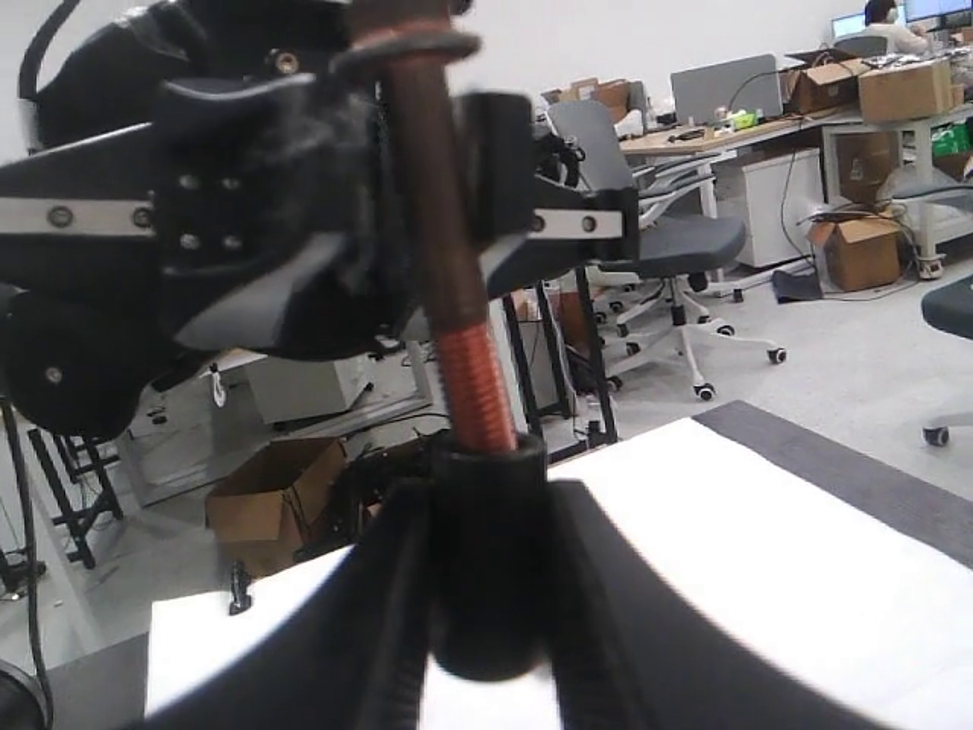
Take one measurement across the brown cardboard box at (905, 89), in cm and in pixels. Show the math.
Physical size ≈ 21.4 cm
Endpoints: (902, 67), (910, 119)
Apparent size = √((910 - 902)² + (119 - 67)²) = 53 px
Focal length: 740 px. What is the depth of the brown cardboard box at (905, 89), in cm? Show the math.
Distance = focal length · physical size / apparent size = 740 · 21.4 / 53 = 298.8 cm
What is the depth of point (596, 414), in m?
2.72
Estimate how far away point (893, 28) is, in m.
3.56
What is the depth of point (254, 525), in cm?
214.9
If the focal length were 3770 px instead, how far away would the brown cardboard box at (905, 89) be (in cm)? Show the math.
Distance = focal length · physical size / apparent size = 3770 · 21.4 / 53 = 1522.2 cm
